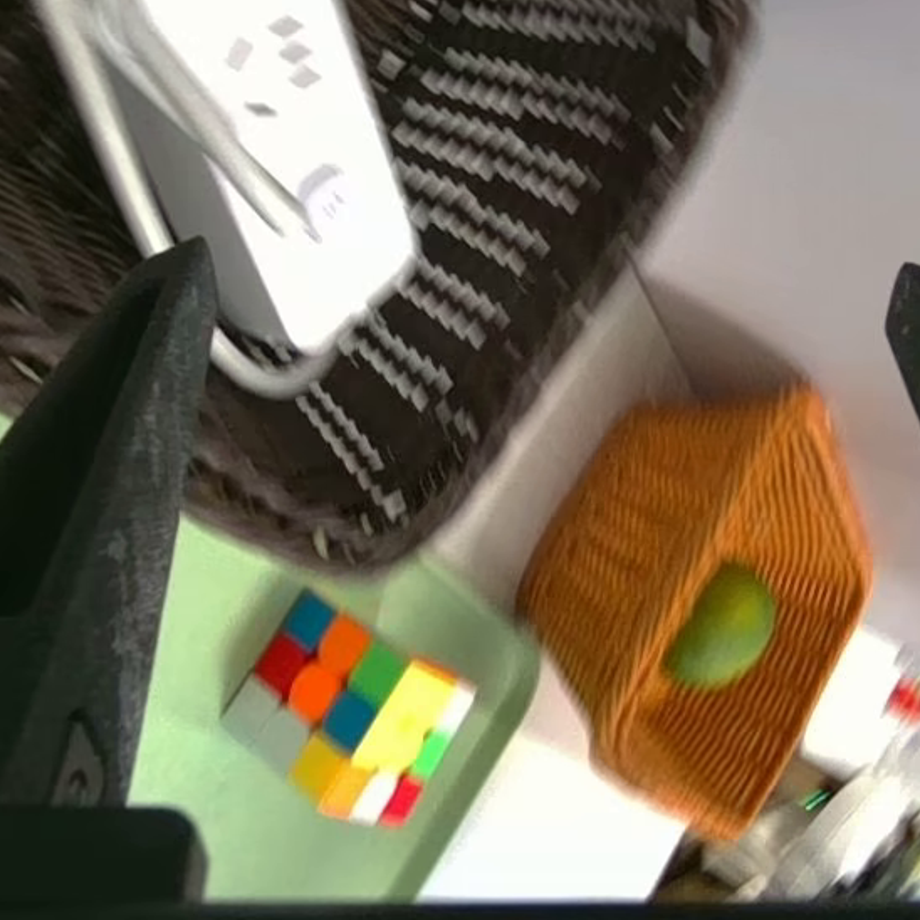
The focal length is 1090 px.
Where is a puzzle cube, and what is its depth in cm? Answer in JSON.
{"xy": [346, 712], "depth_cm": 36.7}
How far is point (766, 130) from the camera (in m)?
0.362
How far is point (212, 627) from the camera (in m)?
0.371
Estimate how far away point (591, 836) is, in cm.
71.7
